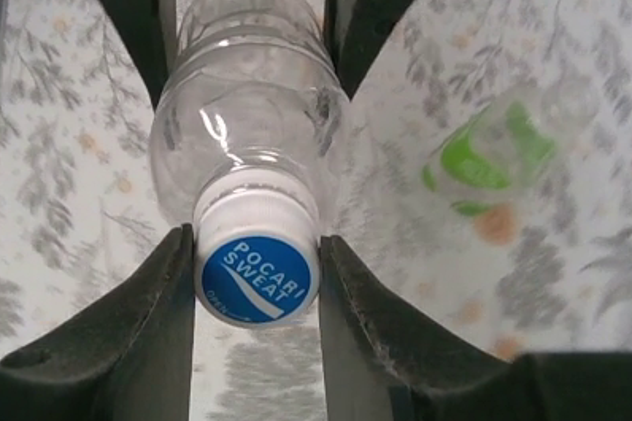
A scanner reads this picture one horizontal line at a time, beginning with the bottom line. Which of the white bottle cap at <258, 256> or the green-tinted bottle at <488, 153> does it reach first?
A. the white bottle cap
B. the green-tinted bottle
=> A. the white bottle cap
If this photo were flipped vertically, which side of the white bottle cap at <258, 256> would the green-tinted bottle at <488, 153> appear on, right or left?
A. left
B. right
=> B. right
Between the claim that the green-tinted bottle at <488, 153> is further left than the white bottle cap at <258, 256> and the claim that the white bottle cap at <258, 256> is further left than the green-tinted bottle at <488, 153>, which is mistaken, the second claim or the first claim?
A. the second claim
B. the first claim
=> B. the first claim
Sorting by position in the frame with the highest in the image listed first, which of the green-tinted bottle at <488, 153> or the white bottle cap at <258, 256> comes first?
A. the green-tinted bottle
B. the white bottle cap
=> A. the green-tinted bottle
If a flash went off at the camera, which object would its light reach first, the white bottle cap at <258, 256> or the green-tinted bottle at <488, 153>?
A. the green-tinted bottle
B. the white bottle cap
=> B. the white bottle cap
